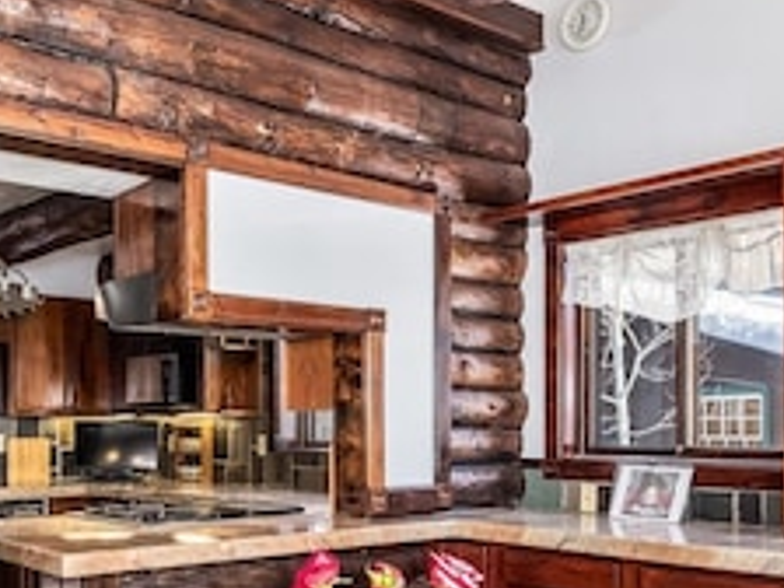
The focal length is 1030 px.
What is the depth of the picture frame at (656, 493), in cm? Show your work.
Edges: (611, 493), (690, 493)
Real size ≈ 33.1 cm
Apparent size = 690 - 611 = 79 px
Depth = focal length · real size / apparent size = 1030 · 33.1 / 79 = 431.6 cm
